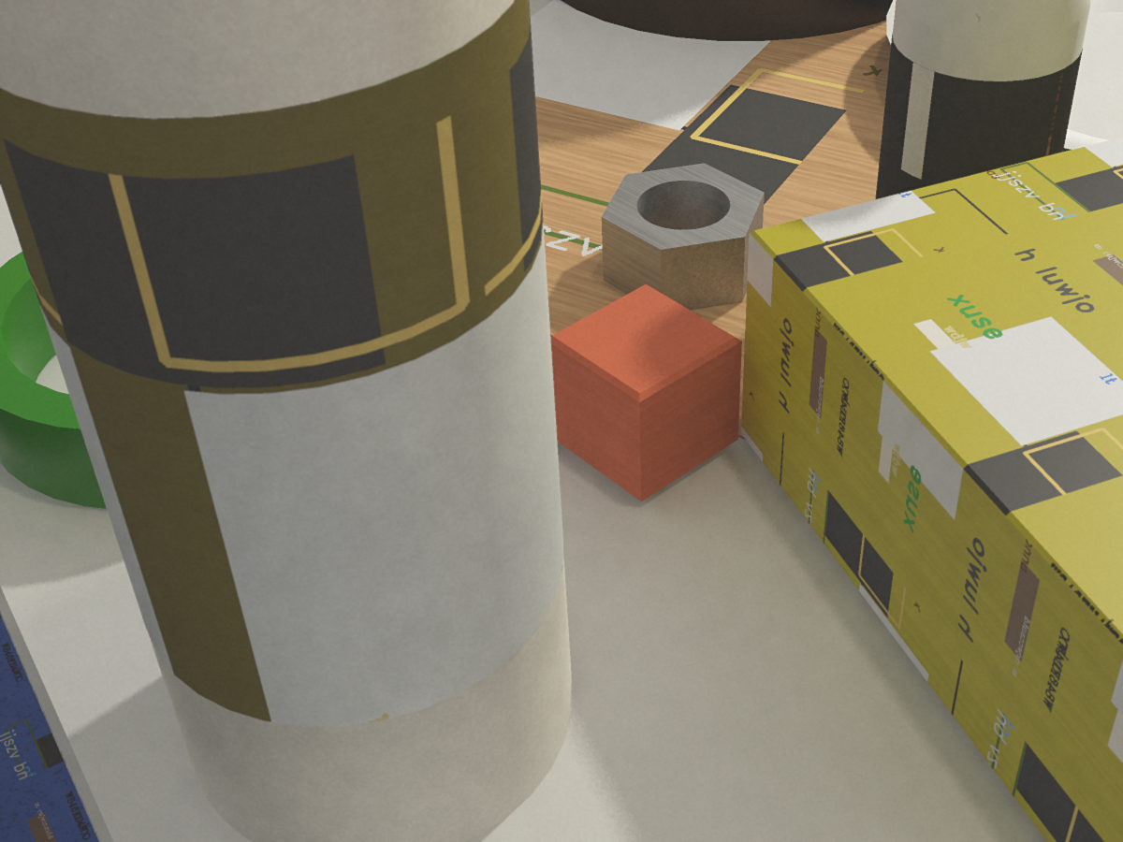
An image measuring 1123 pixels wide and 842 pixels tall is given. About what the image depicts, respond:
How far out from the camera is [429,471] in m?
0.22

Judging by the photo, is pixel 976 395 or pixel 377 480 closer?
pixel 377 480

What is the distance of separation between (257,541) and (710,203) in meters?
0.22

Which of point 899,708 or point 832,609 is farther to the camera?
point 832,609

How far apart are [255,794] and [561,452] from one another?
0.12 m

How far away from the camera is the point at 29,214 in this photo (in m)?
0.20

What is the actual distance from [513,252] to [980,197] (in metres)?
0.15

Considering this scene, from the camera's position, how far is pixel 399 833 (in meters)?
0.26

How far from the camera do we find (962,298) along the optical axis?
0.29 metres

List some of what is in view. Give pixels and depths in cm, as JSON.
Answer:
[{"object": "cube", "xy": [646, 390], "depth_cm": 32.0}]

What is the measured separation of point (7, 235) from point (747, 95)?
232 millimetres

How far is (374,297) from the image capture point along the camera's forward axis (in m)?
0.19

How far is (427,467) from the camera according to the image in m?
0.21

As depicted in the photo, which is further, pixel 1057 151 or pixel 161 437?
pixel 1057 151

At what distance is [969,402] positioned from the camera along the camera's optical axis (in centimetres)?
27.0

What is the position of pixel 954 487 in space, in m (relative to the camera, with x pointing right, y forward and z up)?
(0.069, 0.263, -0.012)

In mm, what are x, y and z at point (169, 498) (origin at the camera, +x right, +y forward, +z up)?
(-56, 216, -11)

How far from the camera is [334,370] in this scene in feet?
0.65
